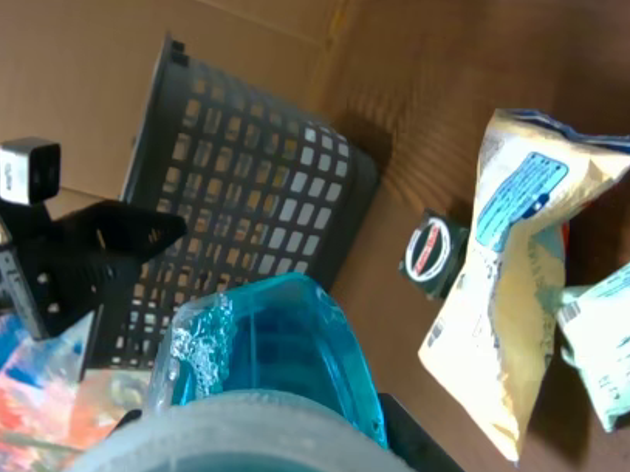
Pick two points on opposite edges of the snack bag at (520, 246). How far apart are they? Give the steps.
True span ≈ 17.7 cm
Edges: (459, 401), (569, 126)
Apparent span = √((569 − 459)² + (401 − 126)²) = 296 px
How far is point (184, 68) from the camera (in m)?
0.511
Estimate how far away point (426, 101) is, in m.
0.533
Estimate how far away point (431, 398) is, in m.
0.413
